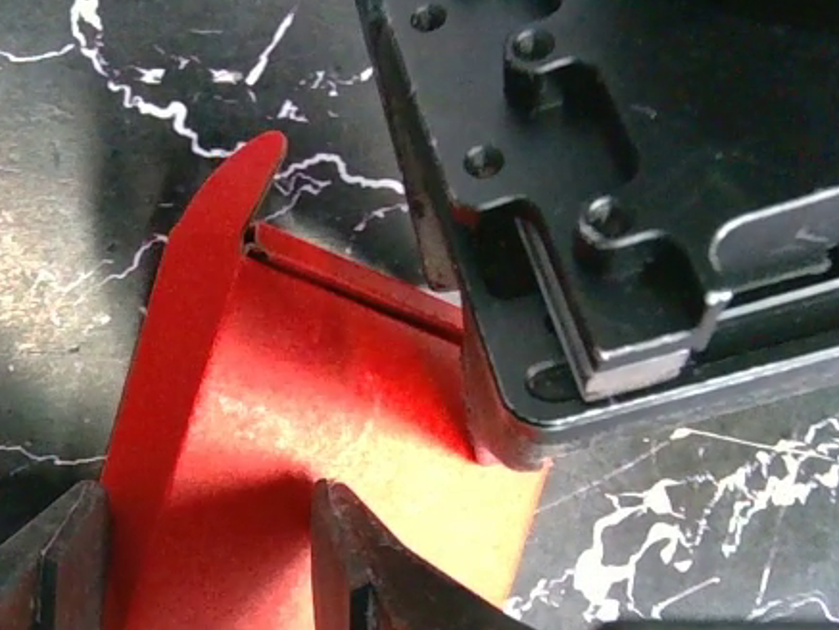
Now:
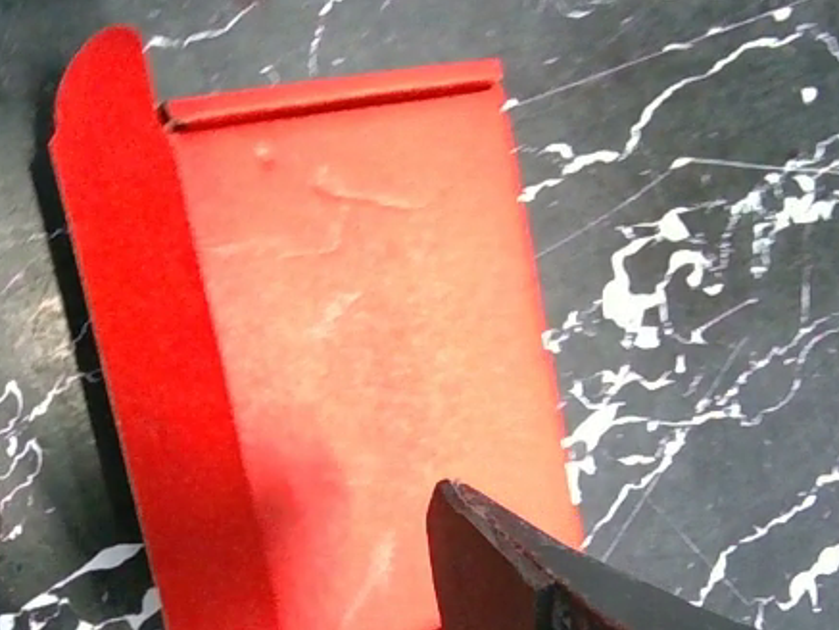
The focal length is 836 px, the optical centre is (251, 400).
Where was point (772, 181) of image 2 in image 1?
[761, 460]
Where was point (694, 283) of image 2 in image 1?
[666, 557]
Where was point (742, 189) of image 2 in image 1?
[731, 465]
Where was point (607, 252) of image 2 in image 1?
[591, 520]
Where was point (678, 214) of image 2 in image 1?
[666, 486]
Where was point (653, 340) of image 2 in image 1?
[614, 614]
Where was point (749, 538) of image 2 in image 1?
out of view
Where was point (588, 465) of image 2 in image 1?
out of view
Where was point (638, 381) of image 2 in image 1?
out of view
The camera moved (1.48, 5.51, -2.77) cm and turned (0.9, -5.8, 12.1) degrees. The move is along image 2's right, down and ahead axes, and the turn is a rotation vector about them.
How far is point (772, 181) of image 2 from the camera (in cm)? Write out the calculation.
Match in image 1: (761, 460)
Lens distortion: small
Without the rotation = (761, 460) rotated by (-0.9, 5.8, -12.1) degrees = (888, 352)
Shift in y = 352 - 181 = 171 px
Pixels from centre = 352 - 400 = -48 px
Depth = (focal length * move down - pixels from centre * move ahead) / shift = (836 * 5.51 - (-48) * (-2.77)) / 171 = (4606.36 - 132.96) / 171 = 4473.4 / 171 = 26.2 cm
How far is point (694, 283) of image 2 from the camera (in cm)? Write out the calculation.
Match in image 1: (666, 557)
Lens distortion: small
Without the rotation = (666, 557) rotated by (-0.9, 5.8, -12.1) degrees = (805, 475)
Shift in y = 475 - 283 = 192 px
Pixels from centre = 475 - 400 = 75 px
Depth = (focal length * move down - pixels from centre * move ahead) / shift = (836 * 5.51 - 75 * (-2.77)) / 192 = (4606.36 - (-207.75)) / 192 = 4814.11 / 192 = 25.1 cm
